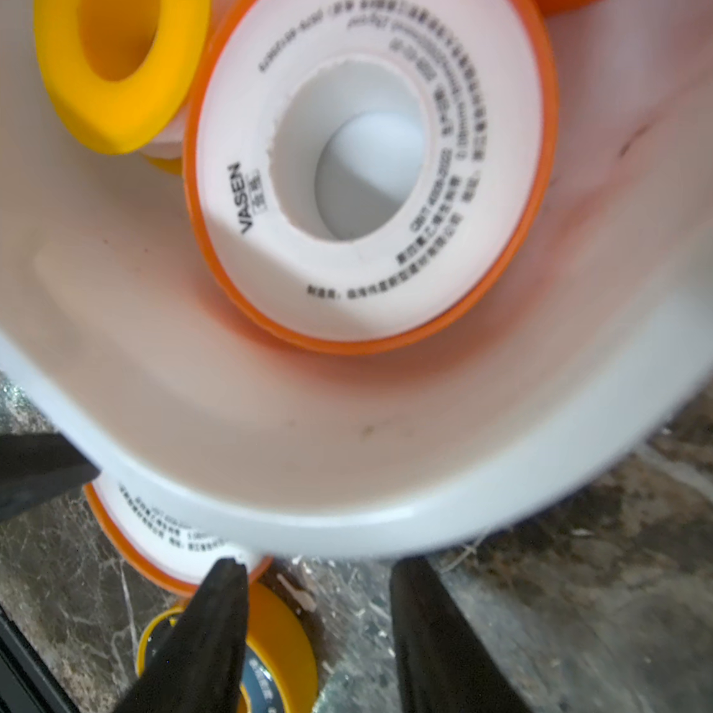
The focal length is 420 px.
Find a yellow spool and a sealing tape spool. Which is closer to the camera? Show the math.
Yellow spool: at (277, 640), depth ≈ 11.9 cm
Sealing tape spool: at (422, 48), depth ≈ 7.3 cm
Compare the depths: 7.3 < 11.9
Closer to the camera: sealing tape spool
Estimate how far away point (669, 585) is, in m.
0.090
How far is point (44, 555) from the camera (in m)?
0.178
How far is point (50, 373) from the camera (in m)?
0.061
